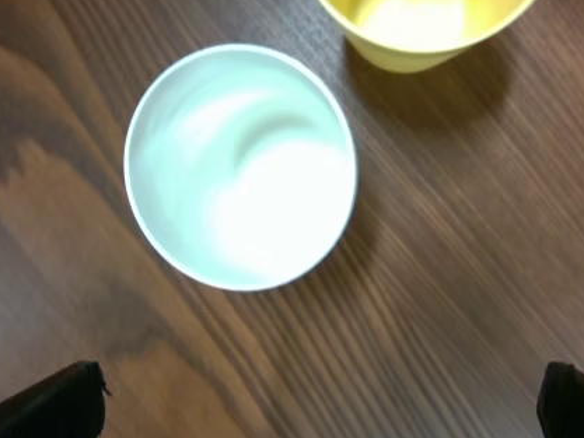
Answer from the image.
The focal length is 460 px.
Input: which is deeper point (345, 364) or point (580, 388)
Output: It's point (345, 364).
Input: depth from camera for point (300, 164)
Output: I'd estimate 0.224 m.
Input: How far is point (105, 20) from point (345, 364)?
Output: My estimate is 0.216 m.
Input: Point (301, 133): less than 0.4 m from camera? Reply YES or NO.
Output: YES
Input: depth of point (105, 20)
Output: It's roughly 0.240 m from the lens.
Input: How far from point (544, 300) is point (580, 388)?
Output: Looks like 0.153 m.
